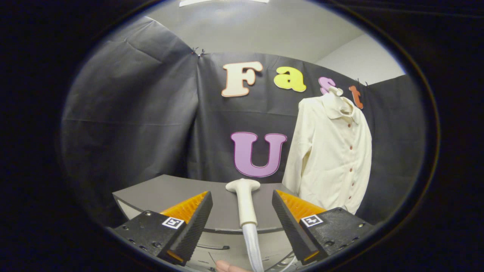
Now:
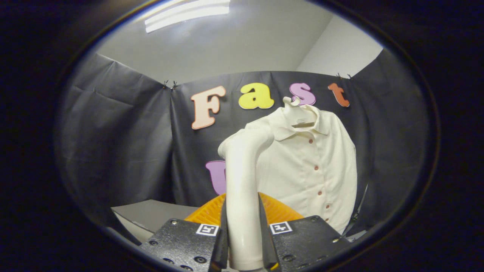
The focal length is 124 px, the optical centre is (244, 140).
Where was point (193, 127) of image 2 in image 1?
[223, 94]
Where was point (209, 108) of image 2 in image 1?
[244, 79]
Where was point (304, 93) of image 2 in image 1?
[330, 87]
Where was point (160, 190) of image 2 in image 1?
[175, 161]
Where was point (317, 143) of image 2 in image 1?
[353, 128]
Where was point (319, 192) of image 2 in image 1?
[350, 169]
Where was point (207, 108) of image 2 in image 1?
[241, 79]
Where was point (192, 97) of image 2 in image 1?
[224, 66]
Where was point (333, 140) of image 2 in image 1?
[360, 130]
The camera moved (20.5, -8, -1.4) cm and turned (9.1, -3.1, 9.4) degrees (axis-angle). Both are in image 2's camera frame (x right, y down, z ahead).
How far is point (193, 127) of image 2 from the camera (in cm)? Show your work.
Match in image 1: (223, 94)
Lens distortion: too large to triangulate
Depth ≈ 76.3 cm
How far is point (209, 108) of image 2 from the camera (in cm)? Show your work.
Match in image 1: (244, 79)
Lens distortion: too large to triangulate
Depth ≈ 79.1 cm
